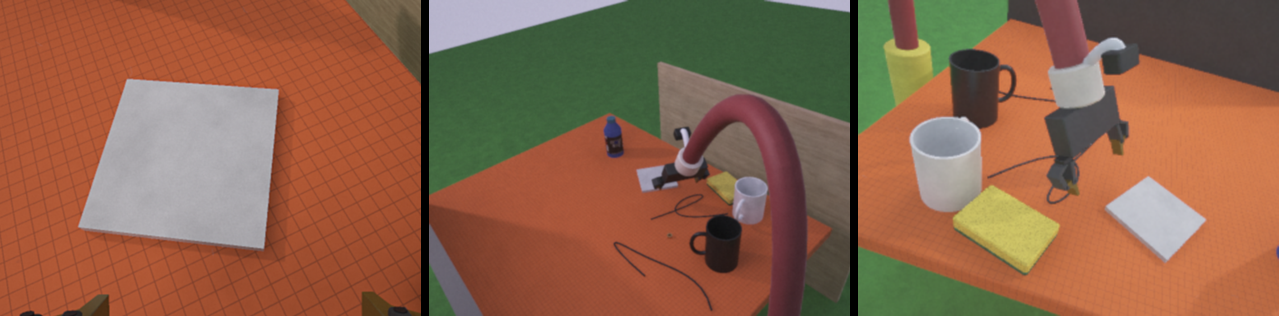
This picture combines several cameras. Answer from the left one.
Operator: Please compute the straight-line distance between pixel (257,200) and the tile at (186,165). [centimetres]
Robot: It's about 5.0 centimetres.
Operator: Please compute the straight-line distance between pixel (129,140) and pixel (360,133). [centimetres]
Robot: It's about 15.3 centimetres.
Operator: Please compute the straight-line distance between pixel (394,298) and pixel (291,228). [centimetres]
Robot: It's about 6.5 centimetres.
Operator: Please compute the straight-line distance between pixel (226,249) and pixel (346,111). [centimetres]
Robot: It's about 12.3 centimetres.
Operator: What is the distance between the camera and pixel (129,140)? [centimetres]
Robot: Close to 23.3 centimetres.
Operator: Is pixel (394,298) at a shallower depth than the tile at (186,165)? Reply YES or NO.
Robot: YES
